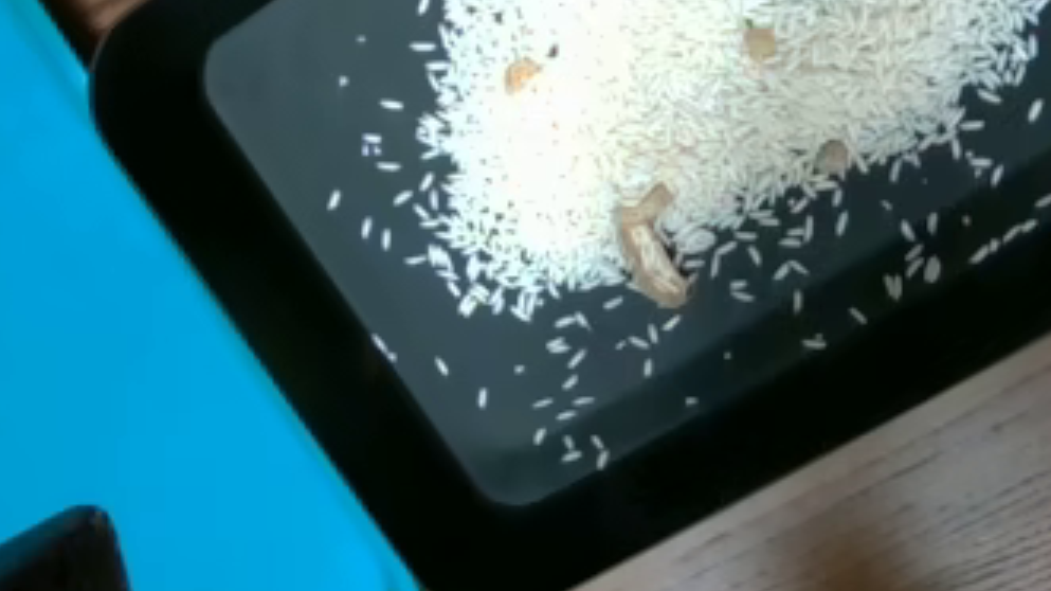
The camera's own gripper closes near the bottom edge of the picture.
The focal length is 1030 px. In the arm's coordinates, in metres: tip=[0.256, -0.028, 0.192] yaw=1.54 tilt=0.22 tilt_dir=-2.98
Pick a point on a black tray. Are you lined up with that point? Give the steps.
Black tray: at (230, 115)
Spot straight below the gripper: (647, 162)
Gap right in the image ≈ -0.121 m
Gap up in the image ≈ 0.011 m
Image right, in the arm's axes = (cos(yaw), sin(yaw)) = (cos(1.54), sin(1.54)) = (0.031, 1.000)
Image up, in the arm's axes = (-sin(yaw), cos(yaw)) = (-1.000, 0.031)
Move = gap right · image right + gap up · image up = -0.121 · (0.031, 1.000) + 0.011 · (-1.000, 0.031) = (-0.015, -0.121) m
New position = tip + move = (0.256, -0.028) + (-0.015, -0.121) = (0.241, -0.149) m
Length of the move = √((-0.015)² + (-0.121)²) = 0.122 m
Lined up (within 0.02 m)? 0.122 ≥ 0.02, so no
